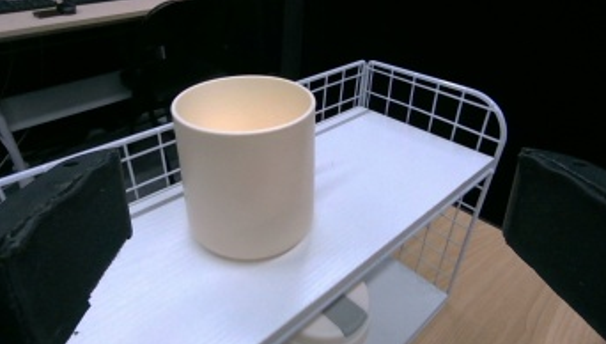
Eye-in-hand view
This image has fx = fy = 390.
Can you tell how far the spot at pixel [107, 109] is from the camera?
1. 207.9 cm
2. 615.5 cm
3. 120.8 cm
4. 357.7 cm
1.
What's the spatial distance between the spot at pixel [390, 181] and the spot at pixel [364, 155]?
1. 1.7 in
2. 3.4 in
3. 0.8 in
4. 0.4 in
1.
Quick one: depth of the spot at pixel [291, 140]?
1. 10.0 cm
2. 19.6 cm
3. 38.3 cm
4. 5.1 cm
2.
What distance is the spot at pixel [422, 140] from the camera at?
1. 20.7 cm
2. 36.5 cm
2.
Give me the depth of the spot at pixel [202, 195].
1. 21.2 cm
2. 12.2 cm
1.
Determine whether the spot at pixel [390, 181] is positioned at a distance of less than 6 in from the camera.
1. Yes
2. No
2.
